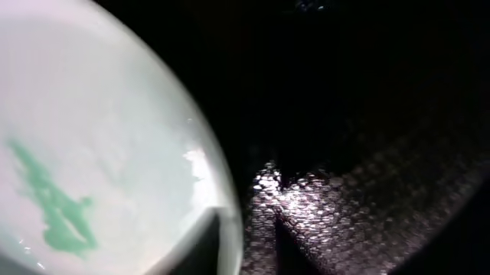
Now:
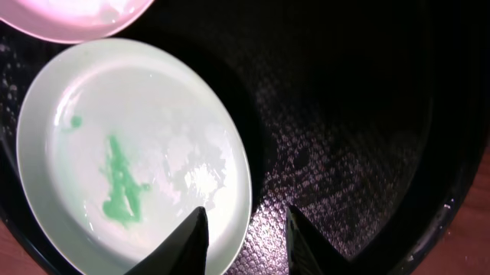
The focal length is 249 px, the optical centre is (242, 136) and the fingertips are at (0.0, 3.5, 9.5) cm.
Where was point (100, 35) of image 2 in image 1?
out of view
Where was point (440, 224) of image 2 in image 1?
out of view
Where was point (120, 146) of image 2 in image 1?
[29, 153]
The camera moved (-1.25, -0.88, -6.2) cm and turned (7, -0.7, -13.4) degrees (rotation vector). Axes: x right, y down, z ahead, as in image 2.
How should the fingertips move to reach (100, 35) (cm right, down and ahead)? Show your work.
Same point in image 1: out of view, so can't triangulate
Depth ≈ 16.2 cm
Right of the camera = (x − centre x) × depth ÷ focal length = (100 − 242) × 16.2 ÷ 249 = -9.2 cm
Down from the camera = (y − centre y) × depth ÷ focal length = (35 − 136) × 16.2 ÷ 249 = -6.6 cm
From the fingertips = (right, down, depth) − fingertips = (-9.2, -6.6, 16.2) − (0.0, 3.5, 9.5) = (-9.2, -10.1, 6.7) cm
Would closing now pinch that exact spot? no
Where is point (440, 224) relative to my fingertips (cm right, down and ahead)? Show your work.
Same point in image 1: out of view, so can't triangulate
Depth ≈ 13.2 cm
Right of the camera ≈ 10.6 cm
Down from the camera ≈ 4.8 cm
From the fingertips = (right, down, depth) − fingertips = (10.6, 4.8, 13.2) − (0.0, 3.5, 9.5) = (10.6, 1.3, 3.7) cm
Would closing now pinch that exact spot? no
